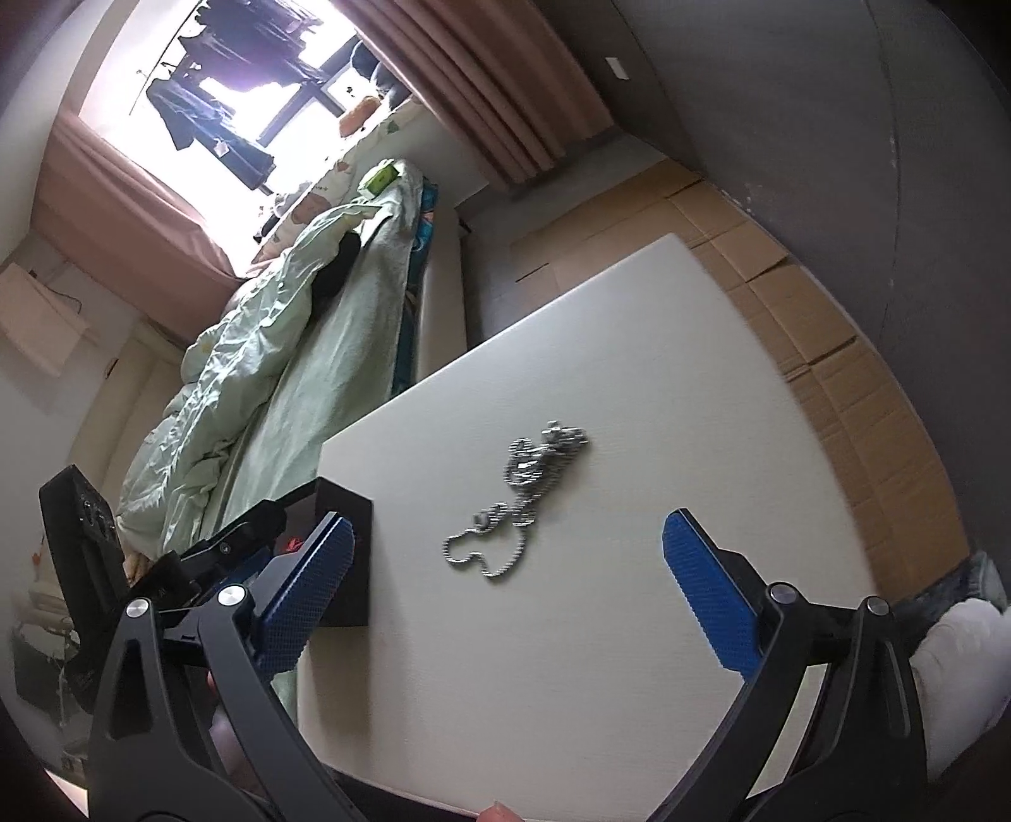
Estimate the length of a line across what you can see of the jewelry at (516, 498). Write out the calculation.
Actual span ≈ 10.4 cm
Endpoints: (474, 561), (565, 428)
Span in the image = √((565 - 474)² + (561 - 428)²) = 161 px
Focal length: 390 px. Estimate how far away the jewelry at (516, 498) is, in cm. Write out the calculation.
Depth = focal length · actual span / span in the image = 390 · 10.4 / 161 = 25.2 cm
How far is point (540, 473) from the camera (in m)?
0.237
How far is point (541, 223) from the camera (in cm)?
129.7
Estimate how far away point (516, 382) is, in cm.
29.6
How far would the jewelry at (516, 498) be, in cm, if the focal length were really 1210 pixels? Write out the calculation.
Depth = focal length · actual span / span in the image = 1210 · 10.4 / 161 = 78.2 cm
